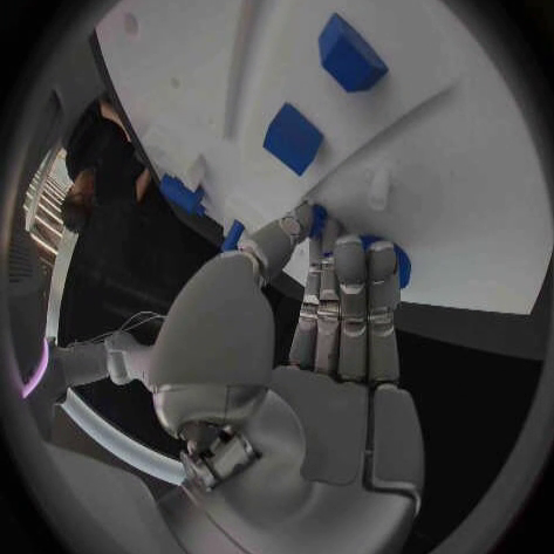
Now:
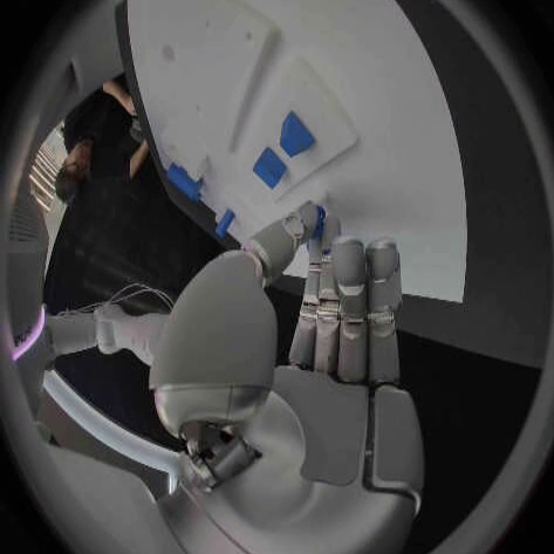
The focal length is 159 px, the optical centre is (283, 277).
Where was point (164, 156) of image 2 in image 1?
[156, 167]
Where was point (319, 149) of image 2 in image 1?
[389, 89]
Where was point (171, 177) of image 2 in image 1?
[167, 191]
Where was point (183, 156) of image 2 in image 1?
[175, 162]
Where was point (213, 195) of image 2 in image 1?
[217, 205]
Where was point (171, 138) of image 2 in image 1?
[157, 142]
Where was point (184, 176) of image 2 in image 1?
[180, 187]
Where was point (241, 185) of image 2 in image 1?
[249, 186]
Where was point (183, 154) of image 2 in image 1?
[173, 159]
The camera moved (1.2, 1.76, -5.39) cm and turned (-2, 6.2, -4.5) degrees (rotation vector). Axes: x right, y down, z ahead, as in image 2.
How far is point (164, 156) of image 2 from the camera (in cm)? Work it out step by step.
In image 1: (156, 167)
Lens distortion: too large to triangulate
Estimated depth ≈ 22.8 cm
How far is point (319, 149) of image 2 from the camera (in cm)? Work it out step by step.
In image 1: (389, 89)
Lens distortion: too large to triangulate
Estimated depth ≈ 8.7 cm
